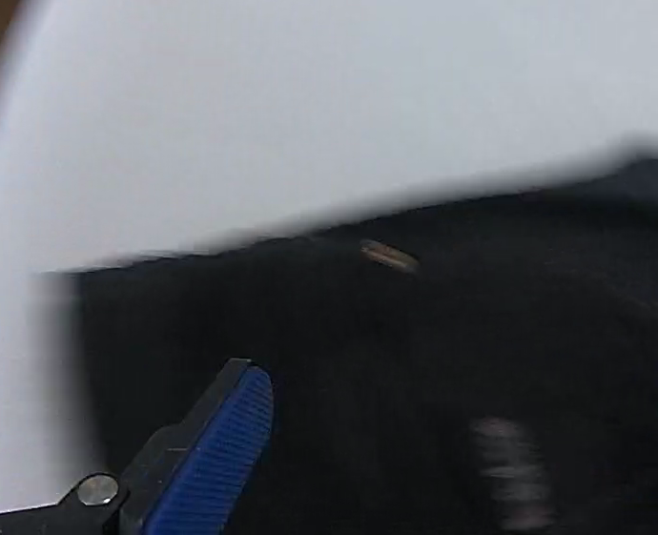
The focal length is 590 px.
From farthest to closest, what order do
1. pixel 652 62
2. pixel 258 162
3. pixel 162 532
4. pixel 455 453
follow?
pixel 652 62 > pixel 258 162 > pixel 455 453 > pixel 162 532

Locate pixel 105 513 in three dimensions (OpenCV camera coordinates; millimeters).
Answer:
(-34, 35, 76)

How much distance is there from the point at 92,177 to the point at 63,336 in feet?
0.283

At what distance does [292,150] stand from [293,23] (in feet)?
0.418

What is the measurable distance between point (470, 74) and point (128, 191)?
25.1 cm

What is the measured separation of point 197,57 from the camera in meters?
0.347

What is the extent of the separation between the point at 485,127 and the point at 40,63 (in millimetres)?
287

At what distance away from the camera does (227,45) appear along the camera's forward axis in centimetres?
36.1

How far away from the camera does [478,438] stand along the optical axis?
0.204 metres

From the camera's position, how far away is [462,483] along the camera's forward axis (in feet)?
0.644

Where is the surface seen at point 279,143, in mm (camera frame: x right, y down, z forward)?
(-28, -66, 318)

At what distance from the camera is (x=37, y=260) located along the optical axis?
0.248 metres

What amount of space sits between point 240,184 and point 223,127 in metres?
0.043

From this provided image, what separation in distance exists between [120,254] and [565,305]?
0.196 meters

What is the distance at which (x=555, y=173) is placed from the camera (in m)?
0.350

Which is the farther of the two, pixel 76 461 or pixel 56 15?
pixel 56 15

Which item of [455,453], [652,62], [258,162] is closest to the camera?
[455,453]

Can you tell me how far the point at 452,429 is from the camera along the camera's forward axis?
206 millimetres

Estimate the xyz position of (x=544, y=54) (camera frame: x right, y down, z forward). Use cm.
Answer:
(17.0, -17.4, 43.8)

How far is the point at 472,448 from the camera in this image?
20.2 cm

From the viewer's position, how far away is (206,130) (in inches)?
12.33

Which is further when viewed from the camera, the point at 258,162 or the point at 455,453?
the point at 258,162

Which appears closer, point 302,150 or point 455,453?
point 455,453
